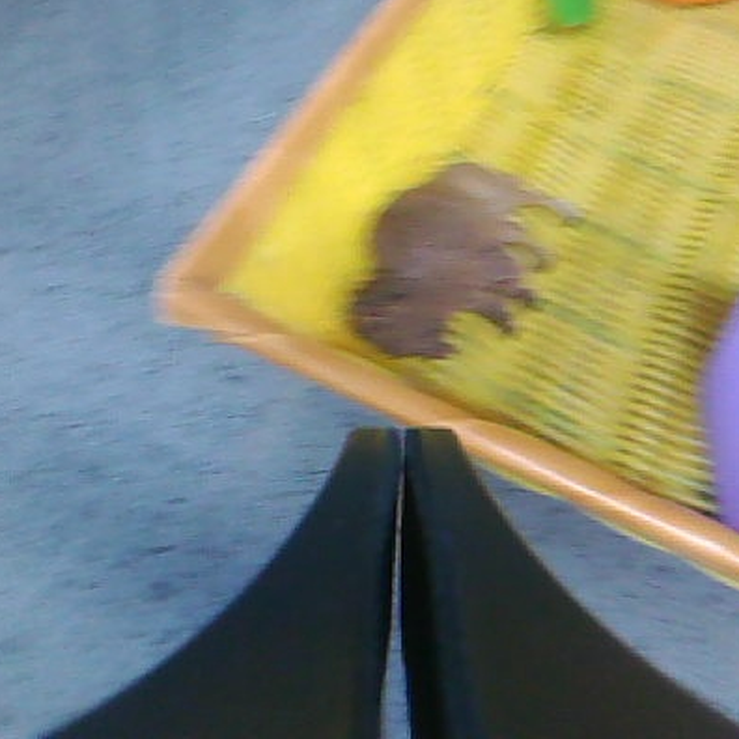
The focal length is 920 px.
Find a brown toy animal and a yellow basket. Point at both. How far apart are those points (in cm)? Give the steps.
Brown toy animal: at (446, 236), depth ≈ 29.2 cm
Yellow basket: at (670, 118), depth ≈ 38.5 cm
Difference in the image plane ≈ 11.1 cm
Depth difference = 38.5 − 29.2 = 9.3 cm
Total distance = √(difference in the image plane² + depth difference²) = √(11.1² + 9.3²) = 14.5 cm
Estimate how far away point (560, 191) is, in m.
0.35
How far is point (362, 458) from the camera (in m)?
0.10
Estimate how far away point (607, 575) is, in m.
0.28
